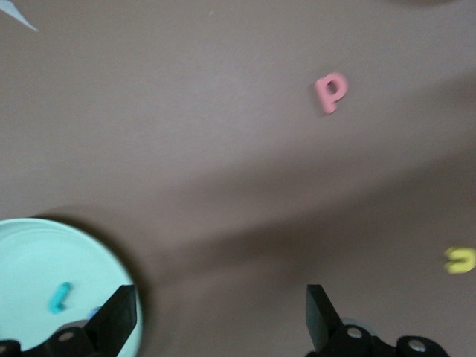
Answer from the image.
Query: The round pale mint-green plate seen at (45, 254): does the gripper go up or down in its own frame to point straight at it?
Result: down
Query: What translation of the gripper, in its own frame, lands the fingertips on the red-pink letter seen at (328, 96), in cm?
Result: right: 8.9 cm, up: 13.0 cm, forward: 10.6 cm
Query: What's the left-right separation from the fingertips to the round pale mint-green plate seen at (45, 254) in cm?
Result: left: 18.4 cm
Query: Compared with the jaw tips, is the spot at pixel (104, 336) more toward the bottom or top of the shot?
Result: bottom
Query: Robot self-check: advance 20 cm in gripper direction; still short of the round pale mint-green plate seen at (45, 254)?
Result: no
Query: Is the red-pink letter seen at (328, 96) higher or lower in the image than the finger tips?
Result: higher
